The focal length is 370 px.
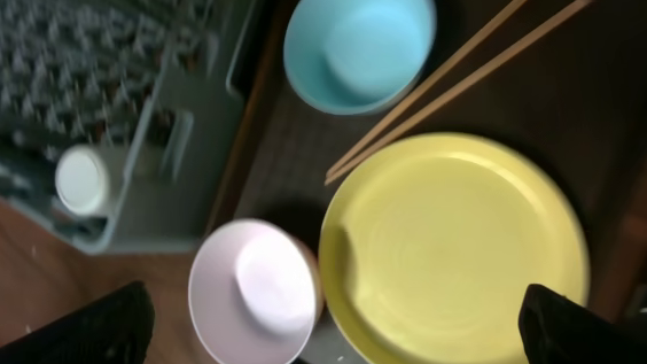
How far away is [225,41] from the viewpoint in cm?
32.9

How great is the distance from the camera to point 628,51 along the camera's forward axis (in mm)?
251

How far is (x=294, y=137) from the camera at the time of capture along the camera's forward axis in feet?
1.139

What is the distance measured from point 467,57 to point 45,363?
31.0 centimetres

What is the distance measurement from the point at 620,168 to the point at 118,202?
0.365m

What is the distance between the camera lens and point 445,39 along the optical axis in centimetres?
30.2

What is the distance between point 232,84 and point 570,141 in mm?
285

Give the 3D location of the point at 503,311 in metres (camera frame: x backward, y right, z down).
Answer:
(-0.264, 0.129, 0.093)

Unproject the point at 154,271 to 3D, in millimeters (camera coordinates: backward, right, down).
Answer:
(-401, -181, 96)

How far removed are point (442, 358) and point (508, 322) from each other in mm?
56

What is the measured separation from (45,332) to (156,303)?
0.366 meters

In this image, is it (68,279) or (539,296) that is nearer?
(539,296)

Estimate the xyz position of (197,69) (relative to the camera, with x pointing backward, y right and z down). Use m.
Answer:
(-0.316, -0.106, -0.095)

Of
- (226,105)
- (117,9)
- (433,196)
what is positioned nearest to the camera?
(433,196)

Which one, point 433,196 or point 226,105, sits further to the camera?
point 226,105

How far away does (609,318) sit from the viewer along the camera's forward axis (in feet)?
0.794

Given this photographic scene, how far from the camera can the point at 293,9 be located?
1.182 feet

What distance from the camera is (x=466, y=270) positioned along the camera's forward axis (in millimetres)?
277

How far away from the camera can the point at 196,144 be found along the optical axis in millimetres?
337

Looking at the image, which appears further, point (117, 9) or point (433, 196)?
point (117, 9)

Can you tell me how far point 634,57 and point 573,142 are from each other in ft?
0.229

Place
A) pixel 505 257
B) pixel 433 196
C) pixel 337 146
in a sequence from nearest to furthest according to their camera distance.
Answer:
pixel 505 257 < pixel 433 196 < pixel 337 146

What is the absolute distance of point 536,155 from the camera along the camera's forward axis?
268 mm
